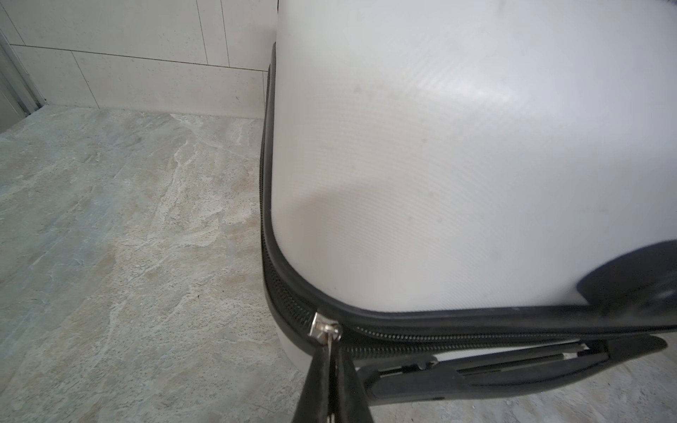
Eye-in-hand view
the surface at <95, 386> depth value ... 7 inches.
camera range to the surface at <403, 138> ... 2 inches.
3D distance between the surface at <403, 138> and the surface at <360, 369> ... 4 inches.
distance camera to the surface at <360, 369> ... 4 inches.
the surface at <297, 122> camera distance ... 3 inches.
